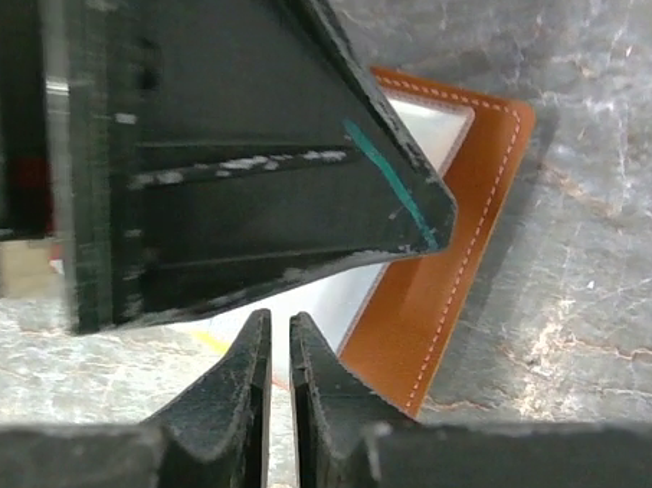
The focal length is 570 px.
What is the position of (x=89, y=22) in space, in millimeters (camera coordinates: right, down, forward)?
(-28, -26, 66)

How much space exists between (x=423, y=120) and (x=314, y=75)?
78 mm

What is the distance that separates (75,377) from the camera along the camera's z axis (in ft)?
0.715

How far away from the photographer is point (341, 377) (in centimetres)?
9.8

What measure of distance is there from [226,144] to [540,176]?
11.3cm

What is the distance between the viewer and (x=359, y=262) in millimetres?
117

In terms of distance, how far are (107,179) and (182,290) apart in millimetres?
24

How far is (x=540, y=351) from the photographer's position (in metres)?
0.173

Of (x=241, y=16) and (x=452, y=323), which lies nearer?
(x=241, y=16)

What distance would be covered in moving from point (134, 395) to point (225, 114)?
6.06 inches

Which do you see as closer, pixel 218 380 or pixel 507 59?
pixel 218 380

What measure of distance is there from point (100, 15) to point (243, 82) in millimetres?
29

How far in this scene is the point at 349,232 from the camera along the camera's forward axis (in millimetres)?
113

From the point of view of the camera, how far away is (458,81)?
0.179 metres

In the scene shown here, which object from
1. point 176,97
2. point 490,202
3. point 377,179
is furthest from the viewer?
point 490,202

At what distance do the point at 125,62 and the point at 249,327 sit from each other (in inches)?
2.89

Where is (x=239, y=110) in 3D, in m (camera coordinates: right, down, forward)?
(-0.014, -0.022, 0.093)

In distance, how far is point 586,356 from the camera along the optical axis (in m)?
0.170

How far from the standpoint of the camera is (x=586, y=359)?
17.0 cm

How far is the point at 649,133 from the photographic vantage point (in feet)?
0.542

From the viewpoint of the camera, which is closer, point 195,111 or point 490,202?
point 195,111

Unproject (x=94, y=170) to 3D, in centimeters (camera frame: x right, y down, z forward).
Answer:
(-3.0, -1.0, 7.1)

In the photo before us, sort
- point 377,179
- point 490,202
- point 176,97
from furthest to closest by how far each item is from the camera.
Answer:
point 490,202, point 377,179, point 176,97
